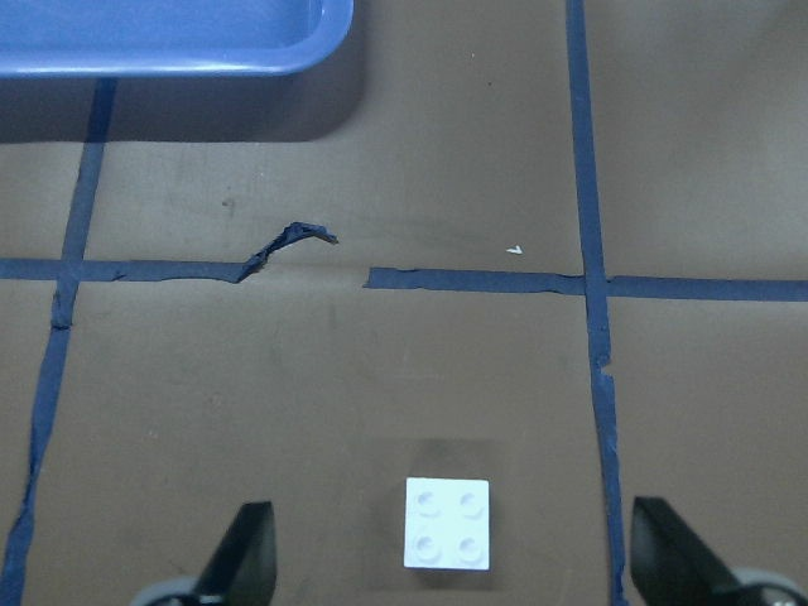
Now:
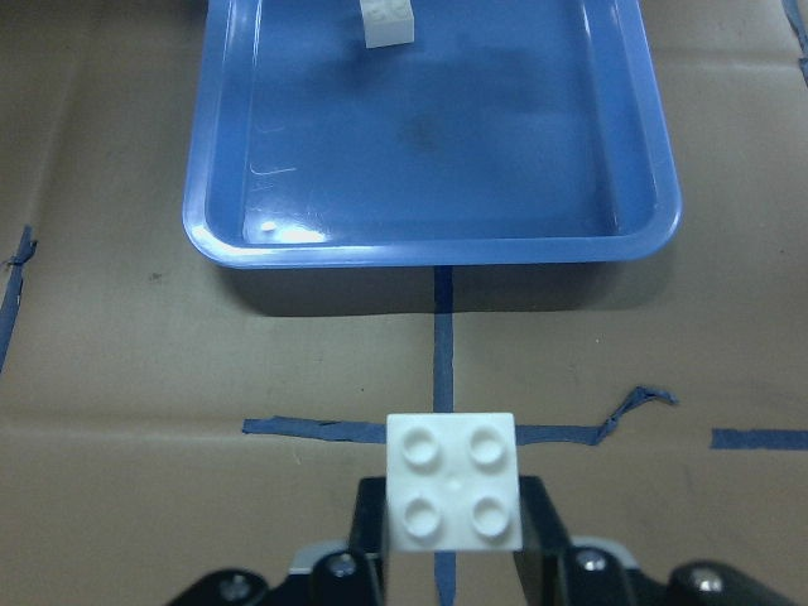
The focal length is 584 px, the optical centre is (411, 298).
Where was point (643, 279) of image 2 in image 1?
[327, 110]
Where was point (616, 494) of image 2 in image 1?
[251, 333]
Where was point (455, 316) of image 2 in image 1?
[108, 145]
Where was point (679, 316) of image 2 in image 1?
[360, 150]
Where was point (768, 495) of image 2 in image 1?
[418, 336]
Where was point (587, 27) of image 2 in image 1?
out of view
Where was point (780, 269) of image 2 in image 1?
[484, 103]
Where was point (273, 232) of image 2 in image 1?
out of view
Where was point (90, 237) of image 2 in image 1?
out of view
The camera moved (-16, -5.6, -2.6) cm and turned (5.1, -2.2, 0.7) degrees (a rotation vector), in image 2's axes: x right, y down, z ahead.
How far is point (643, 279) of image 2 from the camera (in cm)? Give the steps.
Same point in image 1: (327, 110)
Lens distortion: small
With the camera's turn undone = (327, 110) rotated by (-5.1, 2.2, -0.7) degrees = (350, 168)
Parallax in x = 350 - 643 = -293 px
Pixels from centre = 350 - 411 = -61 px
Depth = (focal length * move right - pixels from centre * move ahead) / parallax = (584 * (-16) - (-61) * (-2.6)) / (-293) = (-9344 - 158.6) / (-293) = -9502.6 / (-293) = 32.4 cm
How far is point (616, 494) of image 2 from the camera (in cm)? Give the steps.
Same point in image 1: (251, 333)
Lens distortion: small
With the camera's turn undone = (251, 333) rotated by (-5.1, 2.2, -0.7) degrees = (274, 387)
Parallax in x = 274 - 616 = -342 px
Pixels from centre = 274 - 411 = -137 px
Depth = (focal length * move right - pixels from centre * move ahead) / parallax = (584 * (-16) - (-137) * (-2.6)) / (-342) = (-9344 - 356.2) / (-342) = -9700.2 / (-342) = 28.4 cm
